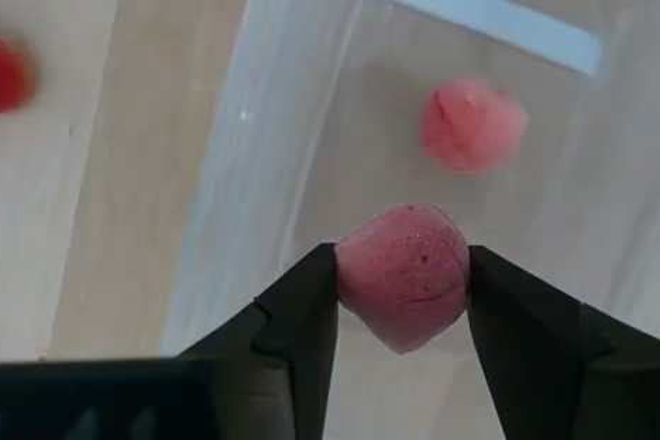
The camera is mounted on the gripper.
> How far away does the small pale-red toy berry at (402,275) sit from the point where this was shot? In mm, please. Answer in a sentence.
From where the picture was taken, the small pale-red toy berry at (402,275) is about 91 millimeters away.
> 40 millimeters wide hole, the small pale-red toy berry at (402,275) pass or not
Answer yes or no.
Yes.
